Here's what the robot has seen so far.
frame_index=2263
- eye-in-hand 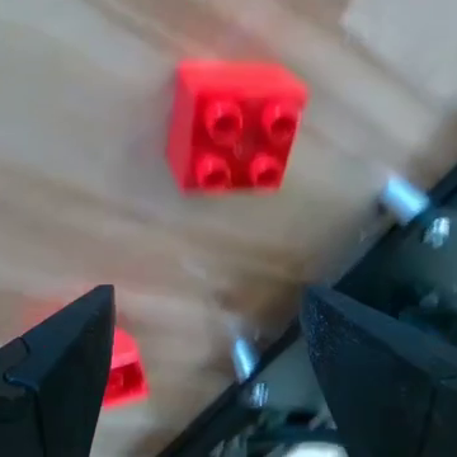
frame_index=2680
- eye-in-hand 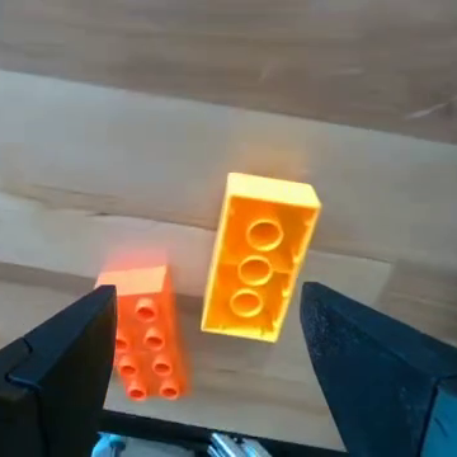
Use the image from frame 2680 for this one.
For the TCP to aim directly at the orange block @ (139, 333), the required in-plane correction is 1.0 inches to the left and 2.0 inches down.
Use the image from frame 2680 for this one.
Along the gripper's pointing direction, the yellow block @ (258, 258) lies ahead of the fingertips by 1.6 inches.
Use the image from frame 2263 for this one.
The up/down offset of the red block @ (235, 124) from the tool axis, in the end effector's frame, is 1.7 inches up.
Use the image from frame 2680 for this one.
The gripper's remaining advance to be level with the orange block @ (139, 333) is 2.2 inches.
